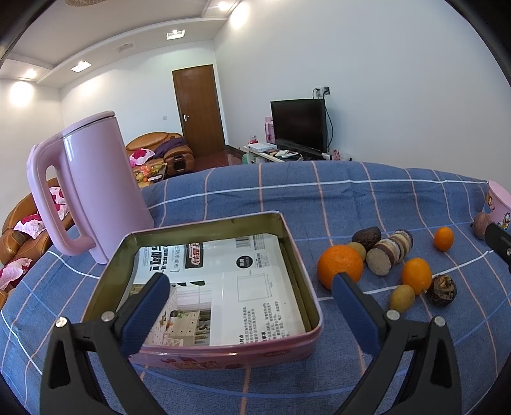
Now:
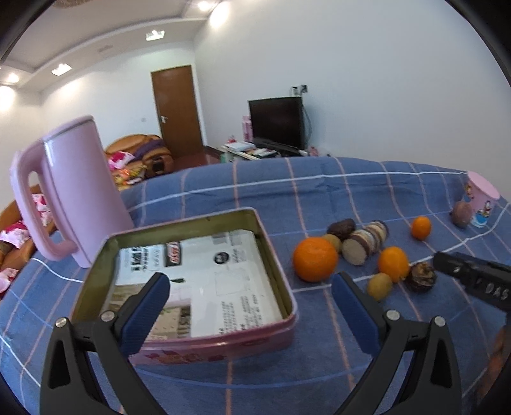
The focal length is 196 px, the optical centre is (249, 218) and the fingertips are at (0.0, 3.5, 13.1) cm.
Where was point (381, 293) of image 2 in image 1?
[404, 306]
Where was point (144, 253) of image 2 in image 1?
[164, 253]
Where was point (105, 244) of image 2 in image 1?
[123, 241]
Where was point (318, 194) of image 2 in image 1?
[343, 200]
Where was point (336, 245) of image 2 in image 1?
[362, 254]
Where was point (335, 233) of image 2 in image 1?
[360, 241]
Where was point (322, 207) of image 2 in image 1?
[347, 213]
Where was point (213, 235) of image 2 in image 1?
[236, 238]
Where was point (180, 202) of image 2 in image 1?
[203, 202]
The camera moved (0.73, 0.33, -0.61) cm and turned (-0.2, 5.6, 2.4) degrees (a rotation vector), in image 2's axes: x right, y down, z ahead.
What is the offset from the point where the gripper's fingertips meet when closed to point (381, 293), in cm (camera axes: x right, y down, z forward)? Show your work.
Match in image 1: (404, 306)
Lens distortion: too large to triangulate
Depth by eye ≈ 14.1 cm
Right of the camera ≈ 12.2 cm
Down from the camera ≈ 6.9 cm
Offset = (right, down, depth) - fingertips = (12.2, 6.9, 14.1) - (0.0, 3.5, 13.1) = (12.2, 3.4, 1.0) cm
Between the fingers? no
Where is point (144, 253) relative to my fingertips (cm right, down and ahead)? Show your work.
Match in image 1: (164, 253)
Lens distortion: too large to triangulate
Depth by eye ≈ 23.0 cm
Right of the camera ≈ -14.0 cm
Down from the camera ≈ 4.7 cm
Offset = (right, down, depth) - fingertips = (-14.0, 4.7, 23.0) - (0.0, 3.5, 13.1) = (-14.0, 1.2, 9.9) cm
Between the fingers? no
